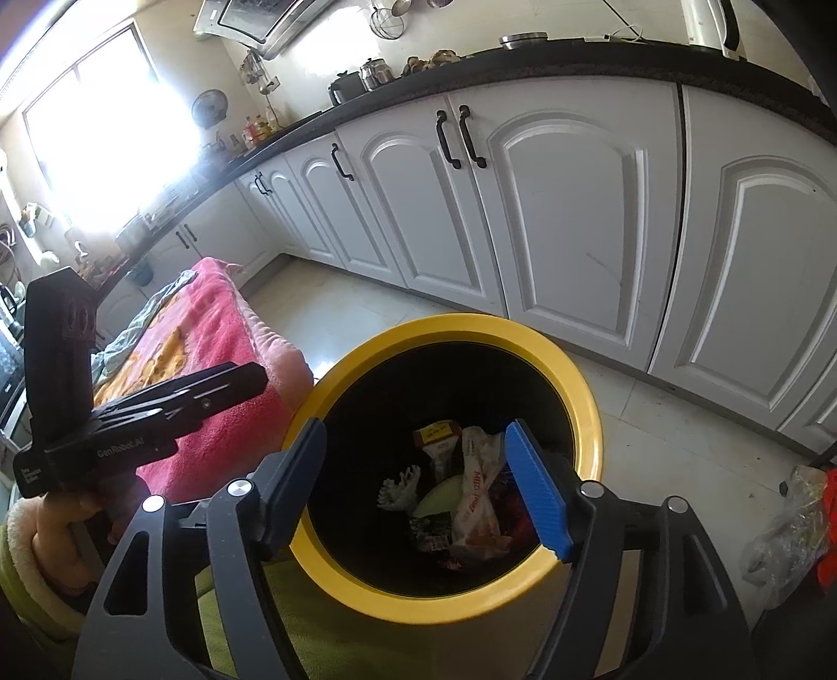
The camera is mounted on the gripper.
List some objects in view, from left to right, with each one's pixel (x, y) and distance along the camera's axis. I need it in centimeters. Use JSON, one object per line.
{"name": "white kitchen cabinet", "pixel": [174, 253], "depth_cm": 140.3}
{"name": "pink towel", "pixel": [207, 323], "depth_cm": 41.1}
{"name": "white kitchen cabinet", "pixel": [224, 227], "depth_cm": 157.6}
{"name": "white kitchen cabinet", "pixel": [256, 195], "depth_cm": 145.1}
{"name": "white kitchen cabinet", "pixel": [279, 181], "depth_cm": 115.2}
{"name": "white kitchen cabinet", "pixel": [329, 184], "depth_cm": 92.9}
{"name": "metal pot", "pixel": [348, 86], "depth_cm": 104.5}
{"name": "metal pot", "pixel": [374, 74], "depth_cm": 79.4}
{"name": "white kitchen cabinet", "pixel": [430, 212], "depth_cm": 73.9}
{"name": "crumpled plastic wrapper", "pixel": [477, 535], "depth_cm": 29.7}
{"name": "yellow-rimmed black trash bin", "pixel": [488, 372], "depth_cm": 32.4}
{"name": "white kitchen cabinet", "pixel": [578, 180], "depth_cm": 41.9}

